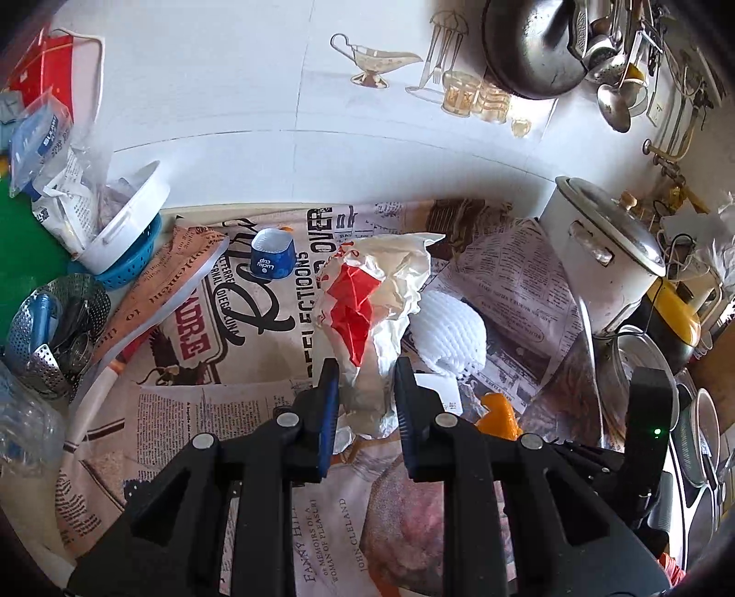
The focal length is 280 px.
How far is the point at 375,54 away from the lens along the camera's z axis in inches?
9.75

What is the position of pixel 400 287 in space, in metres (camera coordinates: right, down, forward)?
(0.014, -0.004, 0.116)

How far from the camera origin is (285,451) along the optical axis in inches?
2.63

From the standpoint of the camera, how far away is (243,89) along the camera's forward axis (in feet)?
0.793

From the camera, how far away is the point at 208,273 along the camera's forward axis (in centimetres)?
34.9

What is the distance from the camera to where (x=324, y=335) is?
0.118 m

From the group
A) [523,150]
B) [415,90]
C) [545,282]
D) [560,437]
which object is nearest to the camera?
[560,437]

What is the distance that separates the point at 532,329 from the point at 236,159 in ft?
1.470

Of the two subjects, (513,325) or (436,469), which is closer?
(436,469)

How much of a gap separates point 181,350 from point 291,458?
27.4 cm

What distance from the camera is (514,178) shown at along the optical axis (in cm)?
43.4

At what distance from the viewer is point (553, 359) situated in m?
0.310

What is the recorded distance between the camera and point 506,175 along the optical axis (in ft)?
1.399

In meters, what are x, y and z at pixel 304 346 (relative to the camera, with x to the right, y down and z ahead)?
(-0.068, 0.052, 0.303)

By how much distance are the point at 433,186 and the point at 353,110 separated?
0.590 ft

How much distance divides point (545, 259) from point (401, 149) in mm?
258

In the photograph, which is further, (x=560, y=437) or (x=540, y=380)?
(x=540, y=380)

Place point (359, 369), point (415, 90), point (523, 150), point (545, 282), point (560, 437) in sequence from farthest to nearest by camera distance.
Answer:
point (523, 150), point (545, 282), point (415, 90), point (560, 437), point (359, 369)

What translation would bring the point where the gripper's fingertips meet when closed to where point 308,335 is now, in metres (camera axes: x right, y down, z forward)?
(-0.065, 0.007, 0.183)

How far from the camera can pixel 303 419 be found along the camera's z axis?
7.8cm

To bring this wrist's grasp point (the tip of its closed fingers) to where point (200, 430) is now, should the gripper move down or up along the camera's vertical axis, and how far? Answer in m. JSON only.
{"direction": "down", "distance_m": 0.090}

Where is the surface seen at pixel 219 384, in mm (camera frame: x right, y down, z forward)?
(-149, 88, 251)

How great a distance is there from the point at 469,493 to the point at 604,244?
0.368 meters

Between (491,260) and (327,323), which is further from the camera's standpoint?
(491,260)

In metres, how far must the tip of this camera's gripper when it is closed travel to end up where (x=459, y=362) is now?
0.170

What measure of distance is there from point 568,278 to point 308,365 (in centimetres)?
35.5

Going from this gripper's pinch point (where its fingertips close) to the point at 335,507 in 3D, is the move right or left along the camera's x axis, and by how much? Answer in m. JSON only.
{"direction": "left", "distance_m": 0.026}
